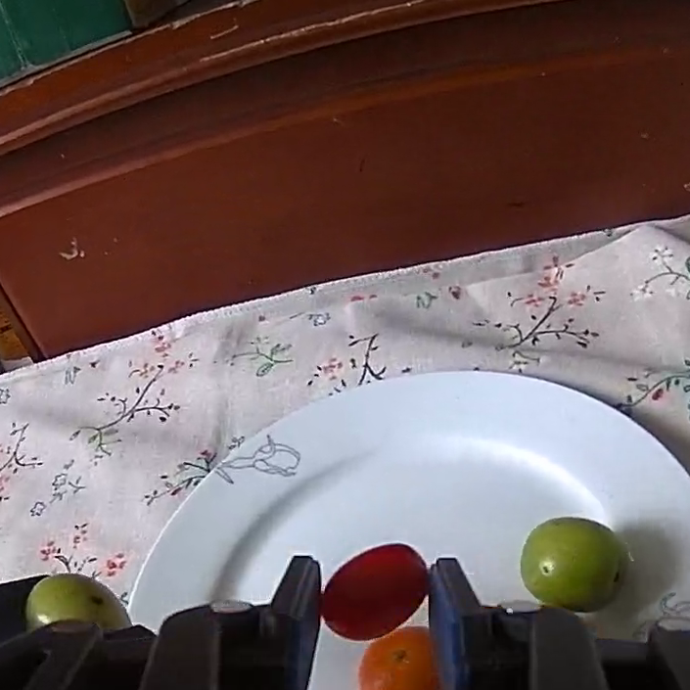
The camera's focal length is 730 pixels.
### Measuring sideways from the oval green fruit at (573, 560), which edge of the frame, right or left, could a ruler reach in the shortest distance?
Right.

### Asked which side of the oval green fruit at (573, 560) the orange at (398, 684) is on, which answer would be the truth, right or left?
Left.

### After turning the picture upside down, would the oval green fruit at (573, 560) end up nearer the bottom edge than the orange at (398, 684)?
Yes.

